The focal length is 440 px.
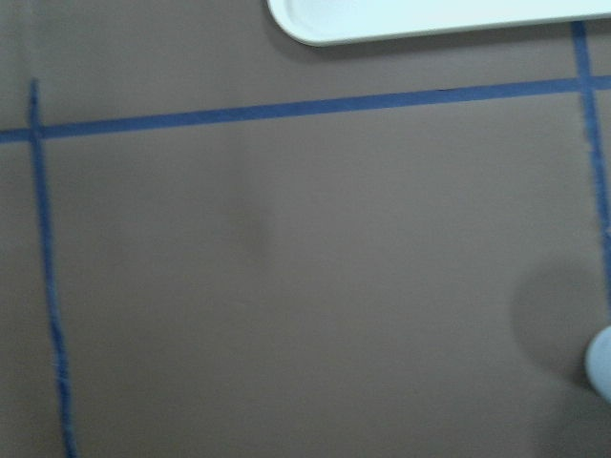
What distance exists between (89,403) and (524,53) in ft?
1.309

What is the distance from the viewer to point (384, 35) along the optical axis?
306 millimetres

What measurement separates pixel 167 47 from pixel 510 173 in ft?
0.856

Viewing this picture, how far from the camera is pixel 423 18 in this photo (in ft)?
1.021

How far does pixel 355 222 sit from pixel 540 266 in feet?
0.431

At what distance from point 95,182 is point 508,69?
1.003 feet

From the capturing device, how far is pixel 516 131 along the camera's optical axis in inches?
12.19

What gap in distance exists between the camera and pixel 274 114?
0.319m

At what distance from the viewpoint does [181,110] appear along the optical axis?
1.057 feet

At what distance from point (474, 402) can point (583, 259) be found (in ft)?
0.408

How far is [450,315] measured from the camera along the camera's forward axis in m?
0.310

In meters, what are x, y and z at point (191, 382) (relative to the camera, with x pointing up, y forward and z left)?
(-0.108, 0.320, 0.082)

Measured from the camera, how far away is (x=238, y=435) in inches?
12.49

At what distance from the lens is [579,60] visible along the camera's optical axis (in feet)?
1.010

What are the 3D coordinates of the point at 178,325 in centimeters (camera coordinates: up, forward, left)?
(-6.8, 32.1, 9.2)

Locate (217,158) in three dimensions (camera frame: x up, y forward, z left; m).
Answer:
(0.053, 0.320, 0.064)

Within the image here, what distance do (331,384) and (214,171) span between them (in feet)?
0.569

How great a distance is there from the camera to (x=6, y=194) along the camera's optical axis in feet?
1.078
